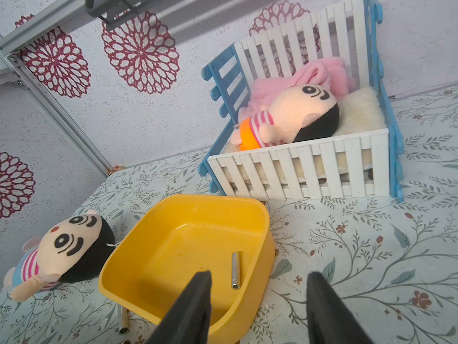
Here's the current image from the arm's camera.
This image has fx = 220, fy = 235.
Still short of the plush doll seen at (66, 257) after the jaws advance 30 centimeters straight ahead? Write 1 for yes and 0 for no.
0
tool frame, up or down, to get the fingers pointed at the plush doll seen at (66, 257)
down
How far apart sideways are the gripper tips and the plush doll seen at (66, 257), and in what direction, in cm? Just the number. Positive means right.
-31.9
